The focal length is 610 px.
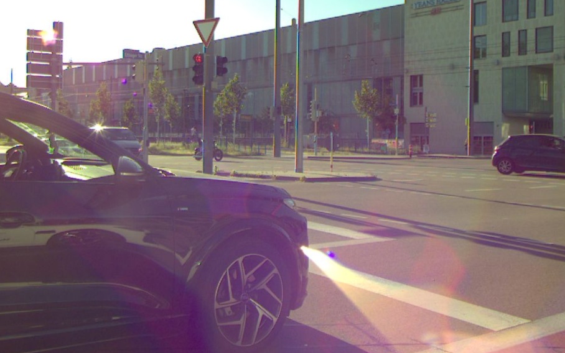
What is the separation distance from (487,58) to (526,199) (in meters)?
59.5

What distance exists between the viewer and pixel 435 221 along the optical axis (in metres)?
10.1

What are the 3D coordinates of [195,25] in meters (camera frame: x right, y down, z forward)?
(-2.32, -3.89, 15.98)

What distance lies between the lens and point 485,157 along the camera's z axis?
83.1 ft

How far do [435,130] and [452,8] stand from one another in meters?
13.4

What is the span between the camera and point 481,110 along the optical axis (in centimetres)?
7026

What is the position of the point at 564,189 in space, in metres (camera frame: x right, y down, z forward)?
(6.78, 0.25, 16.52)

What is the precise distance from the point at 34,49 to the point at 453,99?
5257 centimetres

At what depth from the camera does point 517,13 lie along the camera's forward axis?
67127mm

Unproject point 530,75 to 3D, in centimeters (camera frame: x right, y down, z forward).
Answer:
(2525, -1030, 6832)

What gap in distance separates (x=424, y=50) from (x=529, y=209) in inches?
2571

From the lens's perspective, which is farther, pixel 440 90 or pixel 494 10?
pixel 440 90

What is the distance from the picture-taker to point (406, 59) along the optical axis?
7606 cm

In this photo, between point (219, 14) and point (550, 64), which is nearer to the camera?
point (219, 14)

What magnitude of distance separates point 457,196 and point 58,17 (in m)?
24.9

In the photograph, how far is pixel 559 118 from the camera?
65.4 meters

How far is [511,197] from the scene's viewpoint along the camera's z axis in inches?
560

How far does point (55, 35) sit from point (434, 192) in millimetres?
24155

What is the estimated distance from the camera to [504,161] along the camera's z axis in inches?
980

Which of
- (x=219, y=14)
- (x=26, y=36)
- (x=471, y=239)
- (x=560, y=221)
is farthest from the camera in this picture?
(x=26, y=36)

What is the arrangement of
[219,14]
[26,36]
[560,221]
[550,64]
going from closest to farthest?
[560,221] → [219,14] → [26,36] → [550,64]

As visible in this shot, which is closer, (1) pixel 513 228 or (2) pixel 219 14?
(1) pixel 513 228

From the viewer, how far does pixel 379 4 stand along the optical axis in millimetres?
78614
